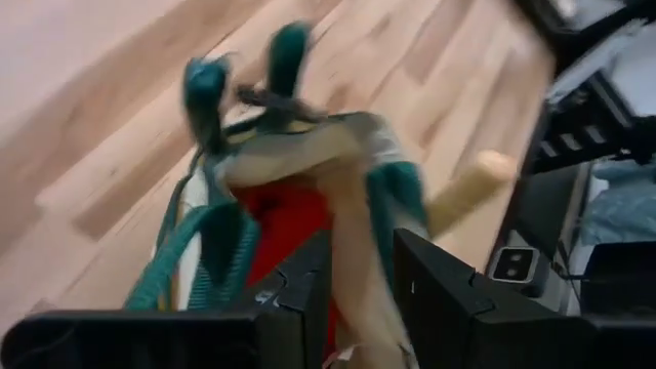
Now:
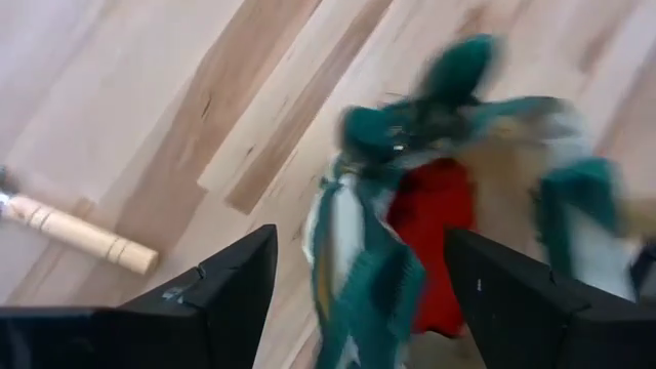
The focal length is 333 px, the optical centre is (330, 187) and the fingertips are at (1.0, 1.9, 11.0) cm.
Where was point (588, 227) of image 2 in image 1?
[401, 212]
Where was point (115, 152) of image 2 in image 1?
out of view
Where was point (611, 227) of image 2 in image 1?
[419, 215]
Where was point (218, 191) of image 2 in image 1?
[65, 210]
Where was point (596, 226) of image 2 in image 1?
[405, 212]
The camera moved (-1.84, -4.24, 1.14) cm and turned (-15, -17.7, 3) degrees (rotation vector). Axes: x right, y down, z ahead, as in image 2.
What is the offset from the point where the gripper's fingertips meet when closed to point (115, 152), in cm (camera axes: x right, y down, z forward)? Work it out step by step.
In image 1: out of view, so can't triangulate
Depth ≈ 22.5 cm
Right of the camera ≈ -14.7 cm
Down from the camera ≈ -2.4 cm
Offset = (right, down, depth) - fingertips = (-14.7, -2.4, 22.5) - (1.0, 1.9, 11.0) = (-15.7, -4.3, 11.5) cm
Is that point where the fingertips would close? no
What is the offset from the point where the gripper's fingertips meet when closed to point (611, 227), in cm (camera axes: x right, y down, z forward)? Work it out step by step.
In image 1: (419, 215)
Lens distortion: small
Without the rotation = (419, 215) rotated by (15, 17.7, -3) degrees = (546, 115)
Shift in y = 115 - 227 = -112 px
Pixels from centre = 115 - 187 = -72 px
Depth = (focal length * move down - pixels from centre * move ahead) / shift = (333 * (-4.24) - (-72) * 1.14) / (-112) = (-1411.92 - (-82.08)) / (-112) = -1329.84 / (-112) = 11.9 cm
Right of the camera ≈ 10.2 cm
Down from the camera ≈ 1.4 cm
Offset = (right, down, depth) - fingertips = (10.2, 1.4, 11.9) - (1.0, 1.9, 11.0) = (9.2, -0.5, 0.9) cm
Is that point where the fingertips would close? no
